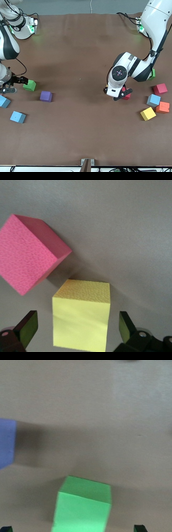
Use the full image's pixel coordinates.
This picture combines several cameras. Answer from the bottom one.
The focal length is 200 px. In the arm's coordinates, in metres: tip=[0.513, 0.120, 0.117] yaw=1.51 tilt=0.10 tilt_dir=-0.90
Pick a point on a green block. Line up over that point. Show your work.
Green block: pixel (81, 511)
Spot straight below the gripper: (80, 502)
Error right in the image ≈ 0.001 m
Error up in the image ≈ -0.010 m
Image right, in the arm's axes = (cos(yaw), sin(yaw)) = (cos(1.51), sin(1.51)) = (0.061, 0.998)
Image up, in the arm's axes = (-sin(yaw), cos(yaw)) = (-0.998, 0.061)
Move = error right · image right + error up · image up = 0.001 · (0.061, 0.998) + (-0.010) · (-0.998, 0.061) = (0.010, 0.000) m
Goal = tip + move = (0.513, 0.120) + (0.010, 0.000) = (0.523, 0.120) m
Length of the move = √(0.010² + 0.000²) = 0.010 m
Lined up before the move (within 0.02 m)? 0.010 < 0.02, so yes
